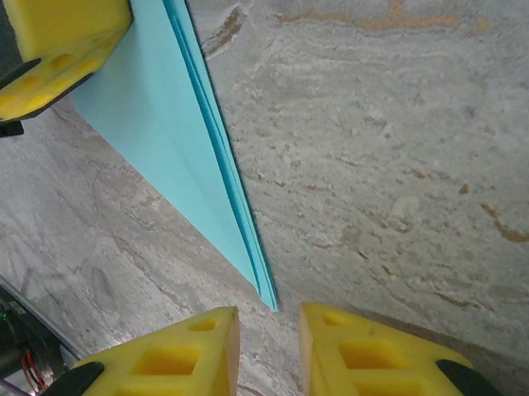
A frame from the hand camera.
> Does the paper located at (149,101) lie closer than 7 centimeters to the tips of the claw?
no
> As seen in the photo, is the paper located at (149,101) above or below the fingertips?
above
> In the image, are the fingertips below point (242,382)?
no
